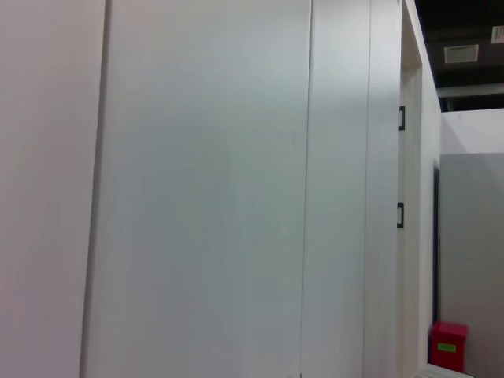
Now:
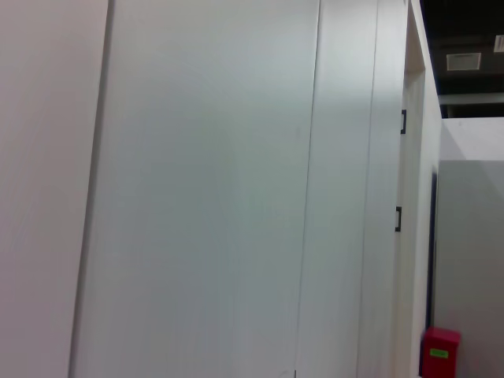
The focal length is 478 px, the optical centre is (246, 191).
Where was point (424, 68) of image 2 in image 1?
[420, 64]
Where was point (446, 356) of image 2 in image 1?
[454, 350]
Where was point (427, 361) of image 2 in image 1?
[435, 356]
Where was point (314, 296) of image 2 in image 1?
[317, 297]
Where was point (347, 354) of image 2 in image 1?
[353, 353]
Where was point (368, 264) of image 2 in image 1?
[370, 262]
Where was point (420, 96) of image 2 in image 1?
[418, 91]
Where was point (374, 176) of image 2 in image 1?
[374, 175]
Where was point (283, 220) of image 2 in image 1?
[283, 224]
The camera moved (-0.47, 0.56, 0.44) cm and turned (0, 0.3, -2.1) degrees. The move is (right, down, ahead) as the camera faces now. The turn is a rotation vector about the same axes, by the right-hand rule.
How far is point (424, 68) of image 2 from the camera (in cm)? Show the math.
Match in image 1: (420, 64)
Lens distortion: small
With the camera's turn undone = (420, 64) rotated by (0, -0.3, 2.1) degrees = (422, 71)
Parallax in y = 71 - 68 = 3 px, too small to triangulate
Depth ≈ 198.7 cm
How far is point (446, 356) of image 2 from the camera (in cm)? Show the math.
Match in image 1: (454, 350)
Lens distortion: small
With the camera's turn undone = (454, 350) rotated by (0, -0.3, 2.1) degrees = (445, 357)
Parallax in x = 445 - 446 = -1 px, too small to triangulate
Depth ≈ 220.1 cm
